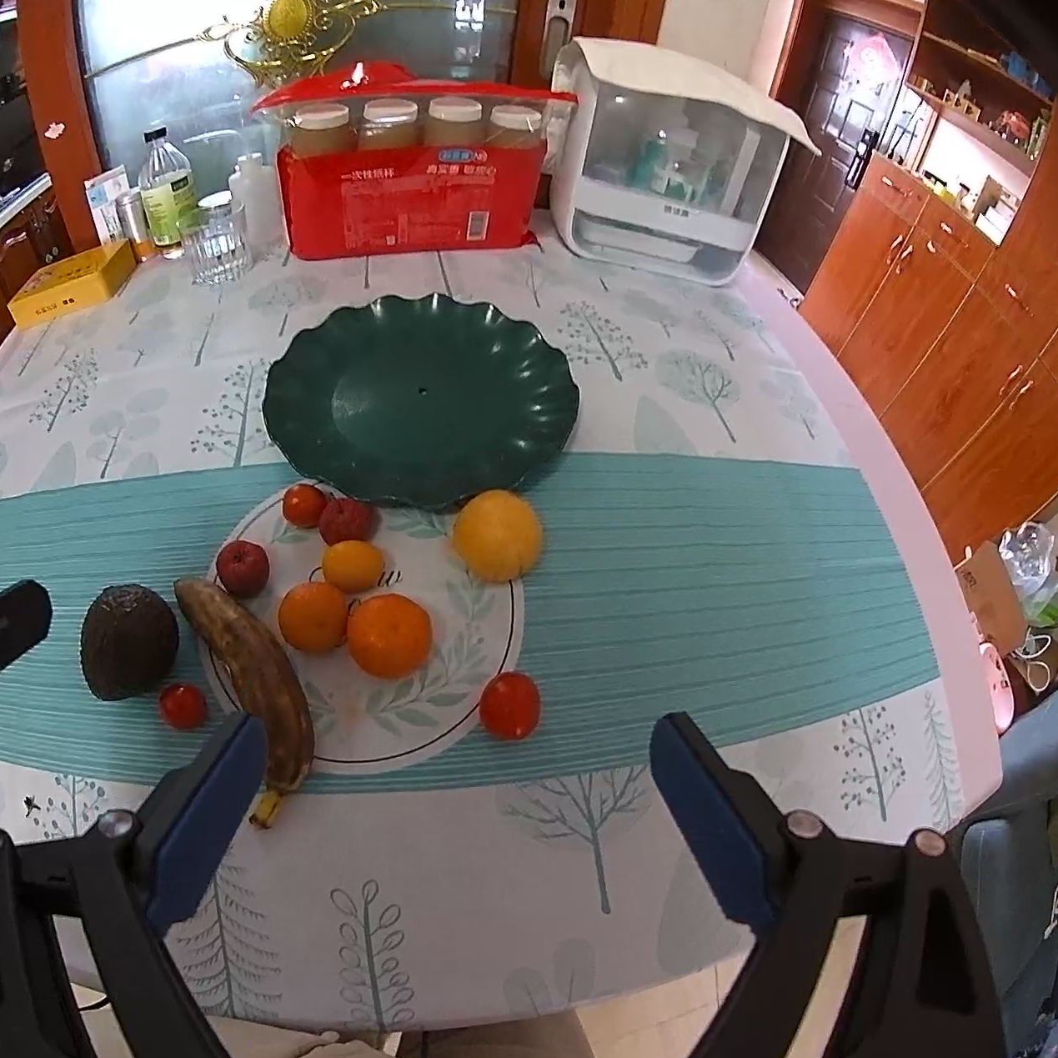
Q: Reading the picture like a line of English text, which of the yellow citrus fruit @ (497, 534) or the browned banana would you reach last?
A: the yellow citrus fruit
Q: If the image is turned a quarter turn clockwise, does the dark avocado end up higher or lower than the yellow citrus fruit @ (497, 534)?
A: higher
